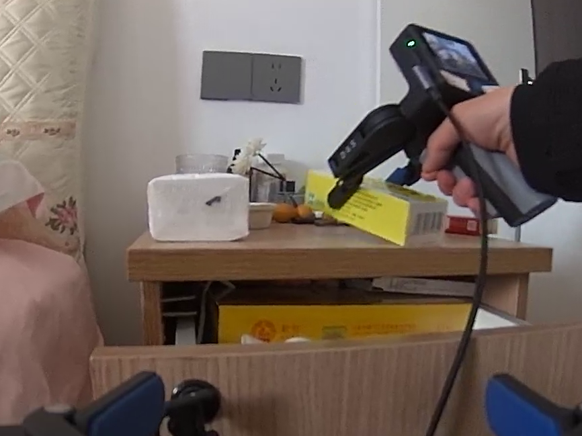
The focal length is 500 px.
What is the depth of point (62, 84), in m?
0.618
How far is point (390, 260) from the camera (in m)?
0.427
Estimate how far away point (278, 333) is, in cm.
45.2
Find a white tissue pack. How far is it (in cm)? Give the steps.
Location: (205, 207)
Edge pixels: (148, 207), (248, 207)
Span in pixels = 248 - 148 = 100 px
Physical span ≈ 9.0 cm
Distance = focal length × physical span / span in pixels = 500 × 9.0 / 100 = 45.0 cm
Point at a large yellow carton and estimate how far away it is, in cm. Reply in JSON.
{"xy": [403, 216], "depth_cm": 44.0}
